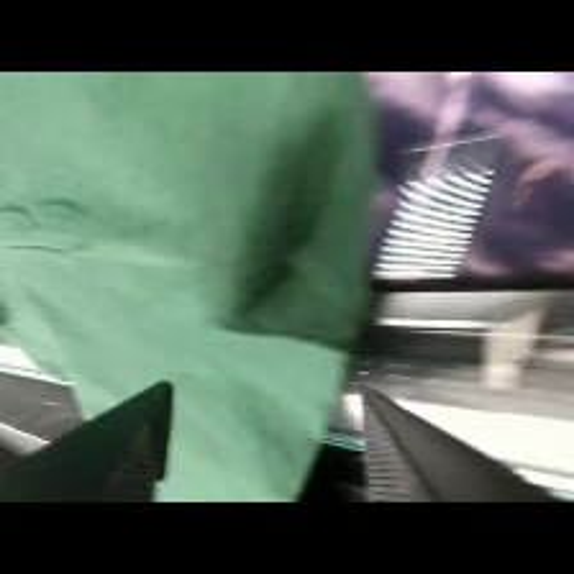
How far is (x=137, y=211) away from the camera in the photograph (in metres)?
0.167

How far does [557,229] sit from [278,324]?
8.7cm

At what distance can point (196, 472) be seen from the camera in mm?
272

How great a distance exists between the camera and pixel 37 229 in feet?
0.665

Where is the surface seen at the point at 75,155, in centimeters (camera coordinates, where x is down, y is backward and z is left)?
(-4.4, -15.7, 4.6)

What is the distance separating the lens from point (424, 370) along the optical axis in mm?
167

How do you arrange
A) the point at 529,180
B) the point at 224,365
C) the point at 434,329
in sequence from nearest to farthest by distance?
1. the point at 529,180
2. the point at 434,329
3. the point at 224,365

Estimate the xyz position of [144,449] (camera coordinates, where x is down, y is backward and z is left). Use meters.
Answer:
(0.030, -0.136, 0.024)

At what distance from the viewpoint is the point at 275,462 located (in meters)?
0.237

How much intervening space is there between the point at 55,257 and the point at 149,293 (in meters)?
0.041

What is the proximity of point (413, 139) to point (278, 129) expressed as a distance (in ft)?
0.090

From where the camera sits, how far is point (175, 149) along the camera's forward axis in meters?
0.139

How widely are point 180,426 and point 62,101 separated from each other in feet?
0.502

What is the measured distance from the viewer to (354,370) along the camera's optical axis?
7.23 inches

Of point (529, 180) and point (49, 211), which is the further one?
point (49, 211)

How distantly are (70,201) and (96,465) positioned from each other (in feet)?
0.318

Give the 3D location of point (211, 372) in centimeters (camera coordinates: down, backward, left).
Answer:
(2.1, -22.4, 1.4)

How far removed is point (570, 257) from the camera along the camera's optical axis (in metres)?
0.115

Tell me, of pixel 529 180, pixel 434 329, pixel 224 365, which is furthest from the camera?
pixel 224 365

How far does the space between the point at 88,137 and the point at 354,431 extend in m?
0.133

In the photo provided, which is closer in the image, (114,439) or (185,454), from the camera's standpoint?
(114,439)

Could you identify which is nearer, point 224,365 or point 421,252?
point 421,252

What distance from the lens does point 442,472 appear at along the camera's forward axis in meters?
0.113
